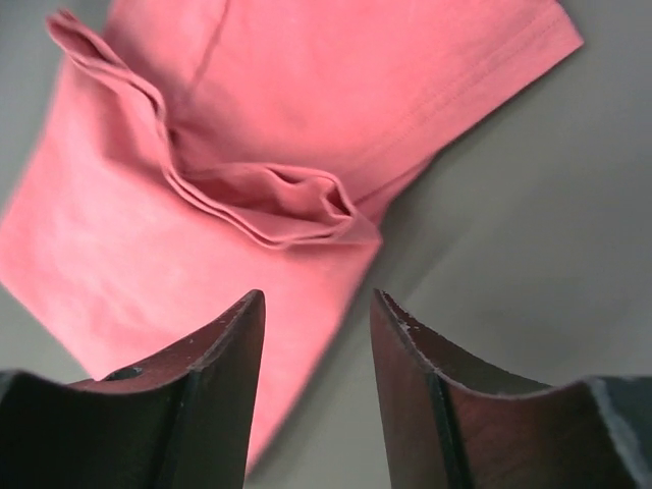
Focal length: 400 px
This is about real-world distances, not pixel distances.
direct distance the spot at pixel (113, 357)–the spot at pixel (307, 170) = 17.8 centimetres
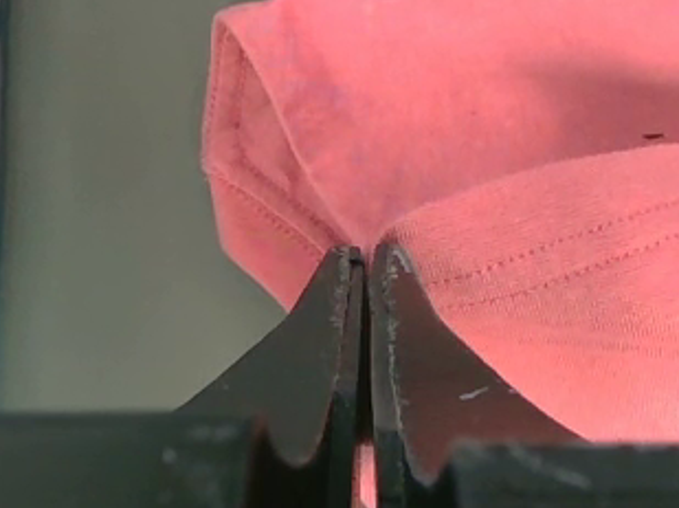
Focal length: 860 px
direct distance the spot at pixel (370, 396)–the spot at pixel (495, 174) = 14.9 centimetres
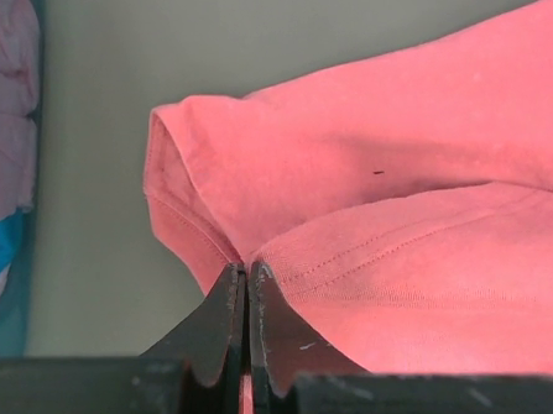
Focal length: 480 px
direct distance the spot at pixel (457, 98)–the spot at pixel (210, 300) = 17.9 centimetres
